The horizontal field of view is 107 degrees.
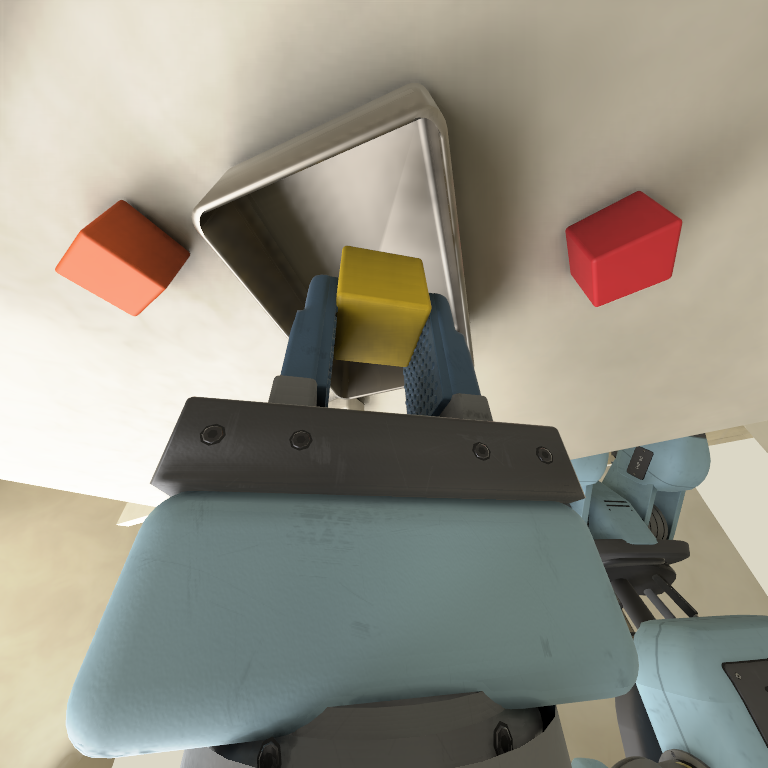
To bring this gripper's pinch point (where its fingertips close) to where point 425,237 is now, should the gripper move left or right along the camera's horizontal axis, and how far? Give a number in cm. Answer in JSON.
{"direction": "right", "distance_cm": 2.7}

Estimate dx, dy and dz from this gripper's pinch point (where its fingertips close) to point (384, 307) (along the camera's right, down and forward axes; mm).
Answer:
(4, 2, -26)

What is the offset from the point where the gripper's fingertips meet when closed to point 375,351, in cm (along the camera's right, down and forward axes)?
(0.0, 1.5, -0.8)

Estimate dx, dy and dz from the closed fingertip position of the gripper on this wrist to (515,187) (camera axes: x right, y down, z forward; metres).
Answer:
(0.070, -0.069, 0.014)

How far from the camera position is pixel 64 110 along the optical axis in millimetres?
116

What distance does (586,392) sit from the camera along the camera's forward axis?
0.292 metres

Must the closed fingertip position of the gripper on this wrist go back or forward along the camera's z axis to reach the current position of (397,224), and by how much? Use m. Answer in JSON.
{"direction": "forward", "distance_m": 0.024}

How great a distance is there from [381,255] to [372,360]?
4.4cm

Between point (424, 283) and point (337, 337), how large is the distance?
4.1cm

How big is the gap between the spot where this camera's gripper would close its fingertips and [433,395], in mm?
51

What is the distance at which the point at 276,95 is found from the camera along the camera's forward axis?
0.114 meters

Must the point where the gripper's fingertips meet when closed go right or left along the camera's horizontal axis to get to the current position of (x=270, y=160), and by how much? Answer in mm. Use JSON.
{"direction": "left", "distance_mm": 40}

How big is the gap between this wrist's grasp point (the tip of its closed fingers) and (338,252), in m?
0.063

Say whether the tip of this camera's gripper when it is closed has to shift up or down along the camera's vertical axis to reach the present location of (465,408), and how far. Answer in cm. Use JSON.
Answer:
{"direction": "down", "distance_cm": 3.6}

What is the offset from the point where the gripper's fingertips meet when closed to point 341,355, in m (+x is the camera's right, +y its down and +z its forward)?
(-0.014, 0.017, -0.006)

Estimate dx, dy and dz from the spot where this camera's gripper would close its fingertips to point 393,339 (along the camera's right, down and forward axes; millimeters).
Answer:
(8, 11, -13)

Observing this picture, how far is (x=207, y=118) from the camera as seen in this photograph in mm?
119

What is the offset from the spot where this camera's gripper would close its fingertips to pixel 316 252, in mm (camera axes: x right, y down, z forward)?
(-35, -47, 36)

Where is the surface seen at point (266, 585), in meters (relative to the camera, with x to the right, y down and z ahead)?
(-0.019, 0.033, 0.046)

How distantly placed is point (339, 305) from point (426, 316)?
32 mm
